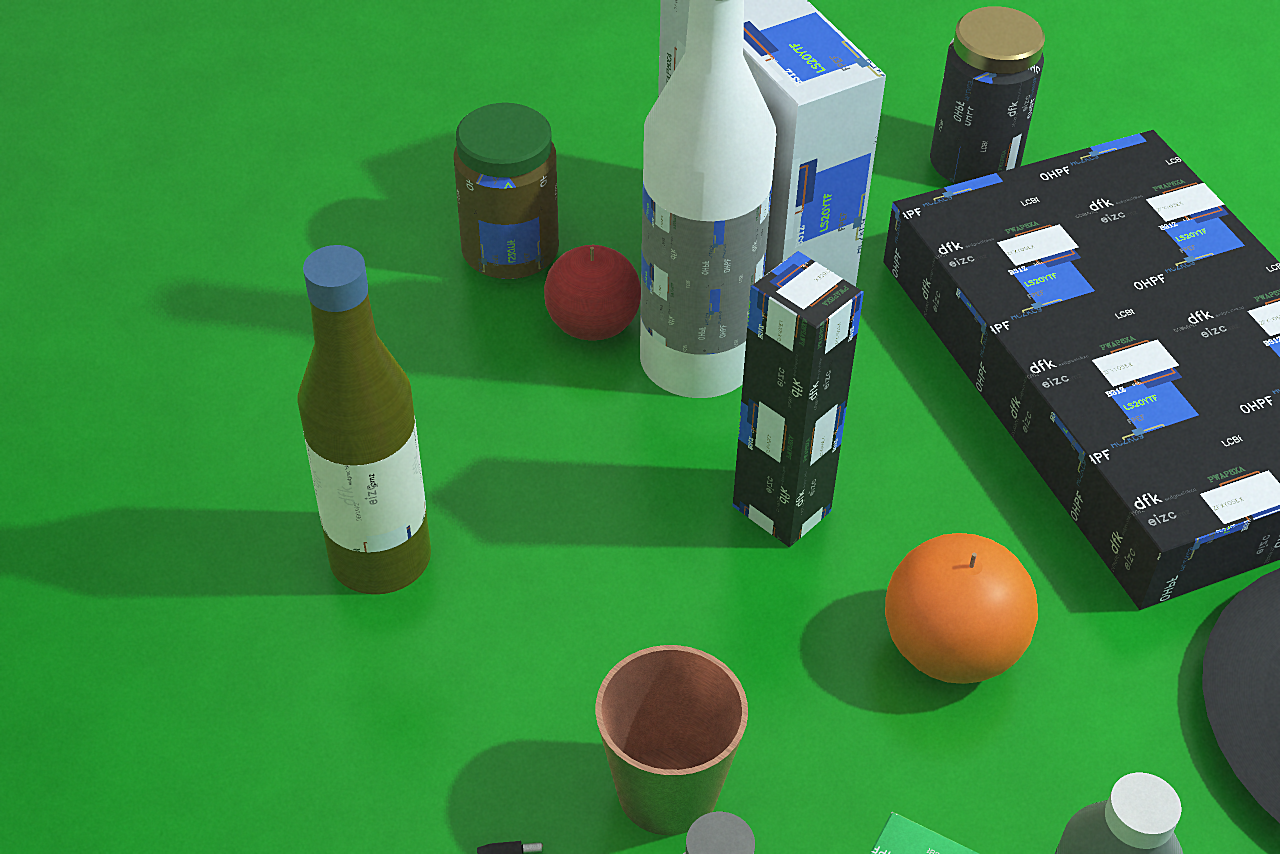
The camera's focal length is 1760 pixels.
- What's the real length of the jar at <506, 190>, longest dimension?
- Around 11.6 cm, longest side.
- In this image, is the box at <794, 395> narrower than 8 cm?
- Yes.
- 20 cm wide hole, the jar at <506, 190> pass or not
- Yes.
- Which is the more faraway one, the cup at <670, 731> or the jar at <506, 190>?
- The jar, it's more distant.
